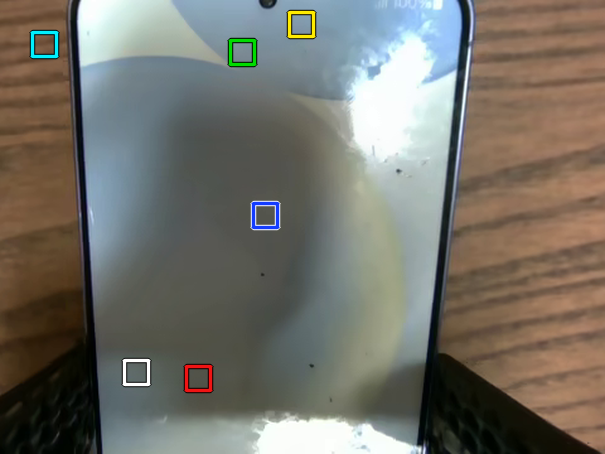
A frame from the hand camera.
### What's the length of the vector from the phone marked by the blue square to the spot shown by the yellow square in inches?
approx. 1.4in

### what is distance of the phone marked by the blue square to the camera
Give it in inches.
approx. 3.2in

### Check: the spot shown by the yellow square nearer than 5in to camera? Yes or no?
yes

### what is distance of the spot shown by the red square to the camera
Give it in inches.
approx. 3.4in

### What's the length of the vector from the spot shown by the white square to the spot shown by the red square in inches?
approx. 0.5in

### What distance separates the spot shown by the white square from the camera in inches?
approx. 3.4in

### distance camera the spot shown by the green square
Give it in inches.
approx. 3.0in

